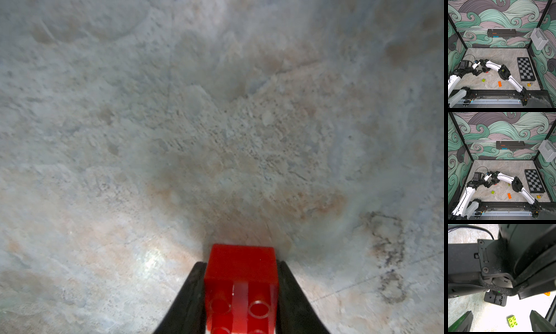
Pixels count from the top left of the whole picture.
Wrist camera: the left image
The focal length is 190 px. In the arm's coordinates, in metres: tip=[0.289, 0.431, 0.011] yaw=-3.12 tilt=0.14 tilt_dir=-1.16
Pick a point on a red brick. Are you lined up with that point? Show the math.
Red brick: at (241, 286)
Spot straight below the gripper: (238, 271)
Error right in the image ≈ 0.002 m
Error up in the image ≈ 0.010 m, after correcting for the viewing angle (in raw pixels, the point is below the landing spot)
Image right, in the arm's axes = (cos(yaw), sin(yaw)) = (cos(-3.12), sin(-3.12)) = (-1.000, -0.022)
Image up, in the arm's axes = (-sin(yaw), cos(yaw)) = (0.022, -1.000)
Move = error right × image right + error up × image up = 0.002 × (-1.000, -0.022) + 0.010 × (0.022, -1.000) = (-0.002, -0.010) m
New position = tip + move = (0.289, 0.431) + (-0.002, -0.010) = (0.287, 0.421) m
Length of the move = √((-0.002)² + (-0.010)²) = 0.010 m
Lined up (within 0.02 m)? 0.010 < 0.02, so yes
